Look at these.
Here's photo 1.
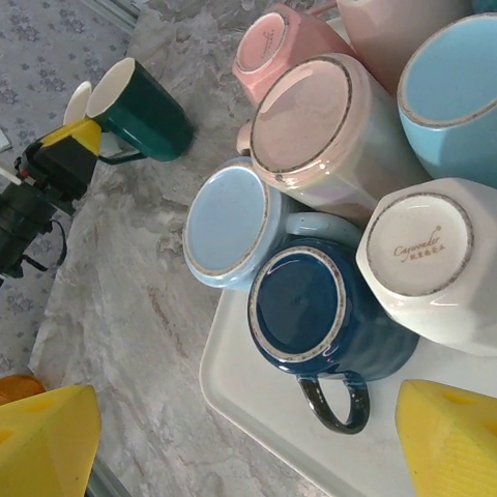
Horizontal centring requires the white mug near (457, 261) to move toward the left.
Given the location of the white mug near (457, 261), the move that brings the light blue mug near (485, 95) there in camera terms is 0.9 inches left, 2.8 inches down and 0.7 inches back.
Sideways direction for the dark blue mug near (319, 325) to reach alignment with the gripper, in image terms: left.
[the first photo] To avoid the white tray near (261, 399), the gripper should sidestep left.
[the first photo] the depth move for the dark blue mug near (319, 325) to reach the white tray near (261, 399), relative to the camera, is farther
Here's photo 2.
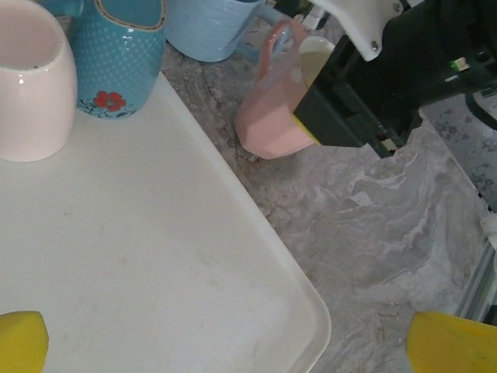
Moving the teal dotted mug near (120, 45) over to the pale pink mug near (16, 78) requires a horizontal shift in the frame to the left.
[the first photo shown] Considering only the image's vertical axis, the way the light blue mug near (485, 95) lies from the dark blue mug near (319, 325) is up.
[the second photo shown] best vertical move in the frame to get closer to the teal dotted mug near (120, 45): up
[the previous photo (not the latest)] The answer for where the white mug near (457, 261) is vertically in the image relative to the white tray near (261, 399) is up.
